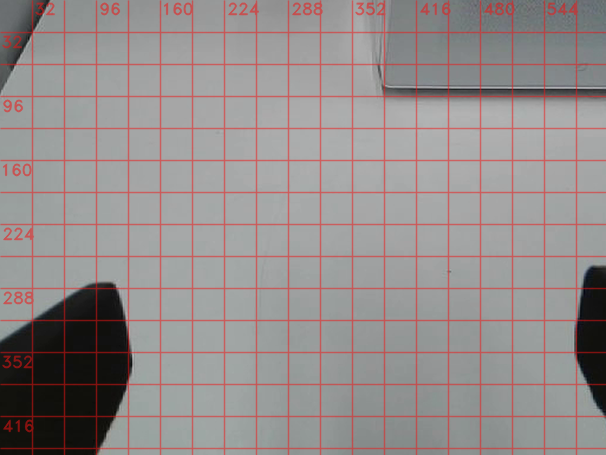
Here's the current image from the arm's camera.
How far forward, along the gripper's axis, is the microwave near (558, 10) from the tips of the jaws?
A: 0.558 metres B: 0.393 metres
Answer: B: 0.393 metres
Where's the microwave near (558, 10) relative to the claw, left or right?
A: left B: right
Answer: B: right
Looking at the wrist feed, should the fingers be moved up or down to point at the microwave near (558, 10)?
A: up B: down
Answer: A: up
